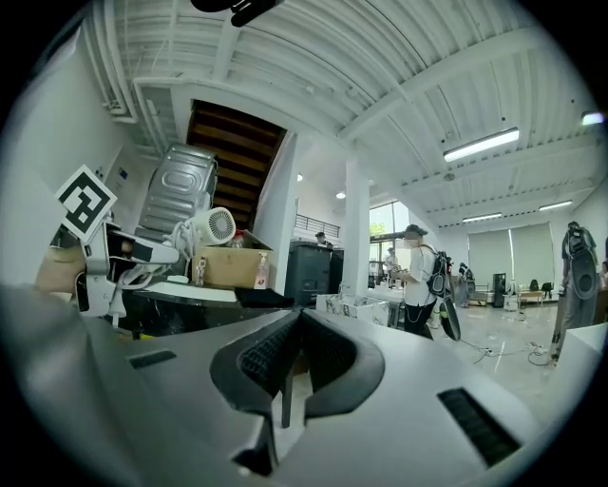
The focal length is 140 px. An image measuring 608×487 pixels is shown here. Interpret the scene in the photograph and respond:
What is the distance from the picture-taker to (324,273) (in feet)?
5.438

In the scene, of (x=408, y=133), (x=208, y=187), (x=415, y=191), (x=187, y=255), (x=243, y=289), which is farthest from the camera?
(x=415, y=191)

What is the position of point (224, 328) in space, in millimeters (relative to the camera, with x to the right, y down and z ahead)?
(-47, 52, 70)

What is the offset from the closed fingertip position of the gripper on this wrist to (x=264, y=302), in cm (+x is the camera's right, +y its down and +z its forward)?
(-16.6, 22.0, 47.5)

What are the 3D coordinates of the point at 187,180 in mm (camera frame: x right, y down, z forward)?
(-1012, -518, 989)

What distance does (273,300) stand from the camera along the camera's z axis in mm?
655

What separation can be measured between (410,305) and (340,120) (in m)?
2.265

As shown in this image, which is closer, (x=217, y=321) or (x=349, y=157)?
(x=217, y=321)

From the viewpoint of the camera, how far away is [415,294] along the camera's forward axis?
107.6 cm

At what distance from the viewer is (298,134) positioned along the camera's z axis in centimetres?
156.1

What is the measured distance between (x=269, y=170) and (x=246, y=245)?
1.535 meters

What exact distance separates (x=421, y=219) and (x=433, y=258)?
9.653 ft

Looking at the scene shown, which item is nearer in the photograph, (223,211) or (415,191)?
(223,211)

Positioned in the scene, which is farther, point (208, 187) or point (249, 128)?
point (249, 128)

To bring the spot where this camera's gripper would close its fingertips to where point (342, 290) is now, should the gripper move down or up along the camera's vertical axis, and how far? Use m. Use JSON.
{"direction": "down", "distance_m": 0.416}

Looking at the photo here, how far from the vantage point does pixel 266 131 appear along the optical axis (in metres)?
1.572

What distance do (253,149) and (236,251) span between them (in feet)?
5.082

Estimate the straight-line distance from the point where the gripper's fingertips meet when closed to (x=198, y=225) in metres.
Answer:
0.241

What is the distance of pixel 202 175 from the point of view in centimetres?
106.1

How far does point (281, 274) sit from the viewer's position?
130.1cm

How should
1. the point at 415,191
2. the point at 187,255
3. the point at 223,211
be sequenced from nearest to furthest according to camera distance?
the point at 187,255
the point at 223,211
the point at 415,191

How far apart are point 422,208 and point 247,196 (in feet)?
13.494

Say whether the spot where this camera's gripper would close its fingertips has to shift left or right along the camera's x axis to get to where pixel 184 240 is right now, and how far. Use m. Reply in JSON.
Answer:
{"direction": "left", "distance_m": 0.194}

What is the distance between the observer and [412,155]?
175.8cm

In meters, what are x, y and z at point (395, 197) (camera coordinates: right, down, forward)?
(1.865, -0.873, 2.588)

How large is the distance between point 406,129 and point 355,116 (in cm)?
70.0

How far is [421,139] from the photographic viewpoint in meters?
1.414
